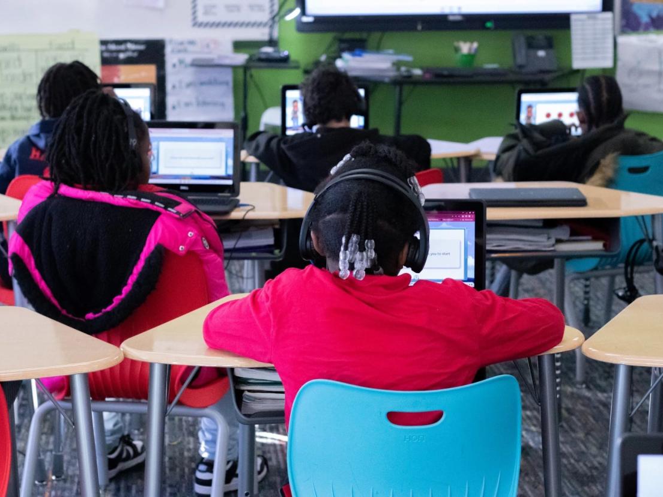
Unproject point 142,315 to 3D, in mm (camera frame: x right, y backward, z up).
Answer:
(-450, -2330, -159)

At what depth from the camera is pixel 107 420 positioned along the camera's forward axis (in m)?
2.88

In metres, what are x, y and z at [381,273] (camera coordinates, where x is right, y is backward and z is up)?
(0.08, -1.61, -0.04)

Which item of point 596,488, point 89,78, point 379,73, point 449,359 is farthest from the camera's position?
point 379,73

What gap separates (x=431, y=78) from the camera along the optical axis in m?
6.18

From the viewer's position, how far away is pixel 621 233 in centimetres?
350

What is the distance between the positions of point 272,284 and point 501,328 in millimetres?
392

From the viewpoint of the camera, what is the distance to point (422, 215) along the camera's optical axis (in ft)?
5.44

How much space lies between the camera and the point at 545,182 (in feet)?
12.0

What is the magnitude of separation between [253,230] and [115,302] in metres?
1.05

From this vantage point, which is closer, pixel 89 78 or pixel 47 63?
pixel 89 78

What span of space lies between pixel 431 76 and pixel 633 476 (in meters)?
5.39

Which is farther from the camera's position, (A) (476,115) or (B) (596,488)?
(A) (476,115)

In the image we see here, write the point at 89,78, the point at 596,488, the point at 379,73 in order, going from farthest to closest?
the point at 379,73, the point at 89,78, the point at 596,488

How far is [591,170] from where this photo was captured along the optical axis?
3740 millimetres

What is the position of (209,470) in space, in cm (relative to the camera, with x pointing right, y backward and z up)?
(-33, -267, -60)

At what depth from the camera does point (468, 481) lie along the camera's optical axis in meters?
1.50

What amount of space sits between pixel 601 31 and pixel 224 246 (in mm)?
4069

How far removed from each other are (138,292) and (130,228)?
0.15m

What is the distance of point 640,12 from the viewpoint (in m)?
6.50

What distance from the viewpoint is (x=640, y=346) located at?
1.85 metres

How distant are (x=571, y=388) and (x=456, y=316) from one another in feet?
6.86

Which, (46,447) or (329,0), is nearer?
(46,447)
